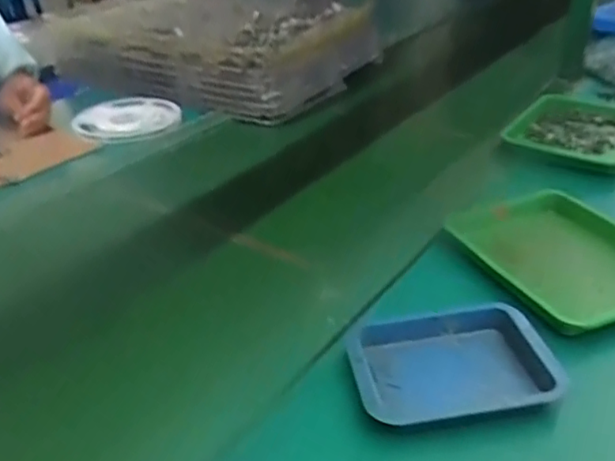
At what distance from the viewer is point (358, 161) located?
100.8 centimetres

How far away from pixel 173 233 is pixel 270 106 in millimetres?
369

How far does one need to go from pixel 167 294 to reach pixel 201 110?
47.2cm

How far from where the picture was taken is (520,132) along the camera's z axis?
0.882 metres

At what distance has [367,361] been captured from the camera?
1.676 feet

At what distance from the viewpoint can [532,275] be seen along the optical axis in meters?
0.603

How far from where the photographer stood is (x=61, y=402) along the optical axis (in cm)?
75.8

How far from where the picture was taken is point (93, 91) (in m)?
1.233

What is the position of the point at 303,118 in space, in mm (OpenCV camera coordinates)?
(-7, -221, 1201)

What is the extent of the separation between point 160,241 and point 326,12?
66.1 centimetres

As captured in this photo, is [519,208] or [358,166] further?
[358,166]

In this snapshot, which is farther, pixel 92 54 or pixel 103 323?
pixel 92 54

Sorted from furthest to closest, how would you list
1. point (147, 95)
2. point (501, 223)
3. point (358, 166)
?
point (147, 95), point (358, 166), point (501, 223)

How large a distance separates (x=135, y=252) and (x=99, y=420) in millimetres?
221

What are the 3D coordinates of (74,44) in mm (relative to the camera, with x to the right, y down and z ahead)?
(-460, -368, 1211)

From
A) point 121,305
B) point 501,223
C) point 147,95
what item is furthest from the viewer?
point 147,95

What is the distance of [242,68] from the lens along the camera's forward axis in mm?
1005

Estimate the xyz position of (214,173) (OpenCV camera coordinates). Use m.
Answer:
(-0.153, -0.094, 1.011)

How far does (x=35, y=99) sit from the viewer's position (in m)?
0.968

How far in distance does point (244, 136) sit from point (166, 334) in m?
0.414

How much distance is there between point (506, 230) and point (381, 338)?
215 mm

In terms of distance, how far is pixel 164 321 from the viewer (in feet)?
2.469

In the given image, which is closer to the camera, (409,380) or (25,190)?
(409,380)
